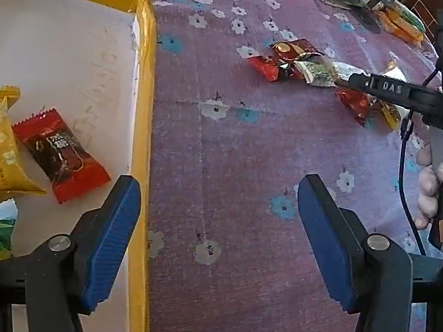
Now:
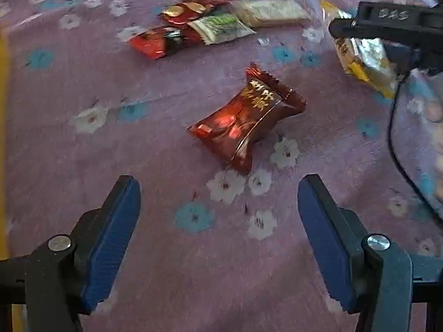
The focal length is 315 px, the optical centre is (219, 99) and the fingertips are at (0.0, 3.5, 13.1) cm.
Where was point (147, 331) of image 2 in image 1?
[240, 287]
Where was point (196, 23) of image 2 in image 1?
[299, 63]
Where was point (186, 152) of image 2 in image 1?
[282, 159]
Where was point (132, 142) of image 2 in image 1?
[246, 139]
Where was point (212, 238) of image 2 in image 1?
[293, 226]
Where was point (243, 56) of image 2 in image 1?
[326, 102]
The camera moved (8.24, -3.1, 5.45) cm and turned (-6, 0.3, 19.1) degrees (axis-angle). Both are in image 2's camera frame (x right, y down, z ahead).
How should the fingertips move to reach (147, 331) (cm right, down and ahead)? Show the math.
In image 1: (240, 287)
Lens distortion: too large to triangulate
Depth ≈ 12.7 cm
Right of the camera ≈ -3.7 cm
Down from the camera ≈ 12.0 cm
From the fingertips = (right, down, depth) - fingertips = (-3.7, 12.0, 12.7) - (0.0, 3.5, 13.1) = (-3.7, 8.5, -0.4) cm
Is that point where the fingertips would close? no
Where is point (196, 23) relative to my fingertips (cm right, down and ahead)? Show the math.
In image 1: (299, 63)
Lens distortion: small
With the camera's turn undone = (299, 63) rotated by (6, -0.3, -19.1) degrees = (277, 5)
Disparity in x = 277 - 196 = 81 px
Pixels from centre = 277 - 219 = 58 px
Depth = (focal length * move right - pixels from centre * move ahead) / disparity = (315 * 8.24 - 58 * 5.45) / 81 = (2595.6 - 316.1) / 81 = 2279.5 / 81 = 28.1 cm
Right of the camera ≈ -2.1 cm
Down from the camera ≈ -7.0 cm
From the fingertips = (right, down, depth) - fingertips = (-2.1, -7.0, 28.1) - (0.0, 3.5, 13.1) = (-2.1, -10.5, 15.0) cm
Is that point where the fingertips would close? no
